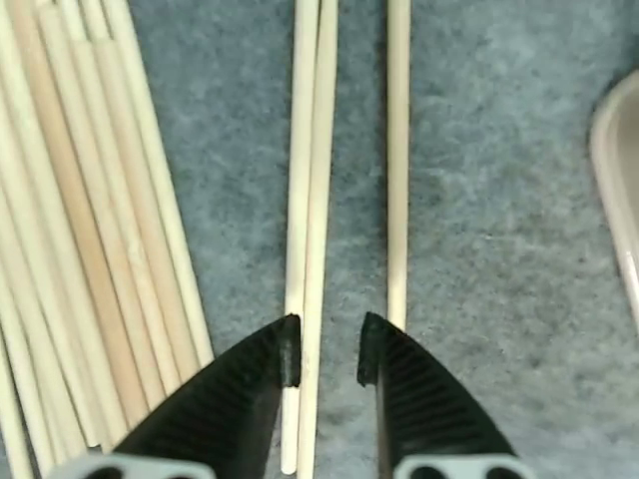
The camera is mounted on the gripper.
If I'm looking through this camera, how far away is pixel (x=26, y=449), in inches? 5.7 inches
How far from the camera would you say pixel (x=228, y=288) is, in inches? 5.4 inches
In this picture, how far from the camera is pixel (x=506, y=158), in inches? 5.1 inches
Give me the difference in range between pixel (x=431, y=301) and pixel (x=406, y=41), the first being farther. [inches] 0.9 inches
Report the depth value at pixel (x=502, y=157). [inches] 5.1 inches
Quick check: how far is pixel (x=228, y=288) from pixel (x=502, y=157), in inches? 3.5 inches
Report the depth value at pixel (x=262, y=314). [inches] 5.5 inches
